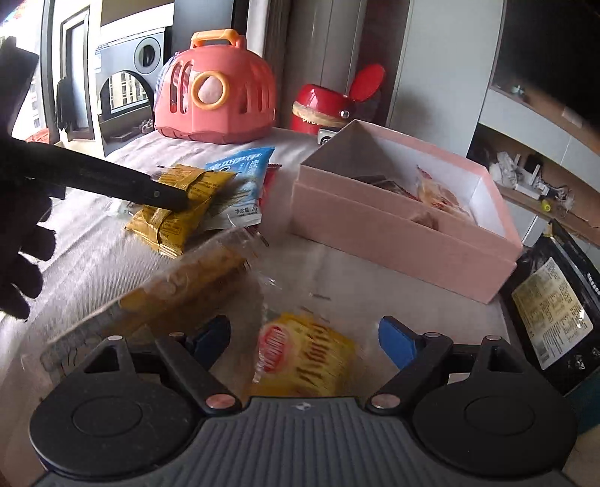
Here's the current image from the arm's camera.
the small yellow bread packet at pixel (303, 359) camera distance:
12.5 cm
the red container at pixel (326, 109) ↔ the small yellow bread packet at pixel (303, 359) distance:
95.0 cm
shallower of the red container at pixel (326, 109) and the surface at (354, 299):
The surface at (354, 299)
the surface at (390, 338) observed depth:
12.0 cm
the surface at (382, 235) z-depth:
21.5 cm
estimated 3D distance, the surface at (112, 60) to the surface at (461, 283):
166.8 cm
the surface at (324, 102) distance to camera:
88.5 cm
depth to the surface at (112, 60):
91.4 cm
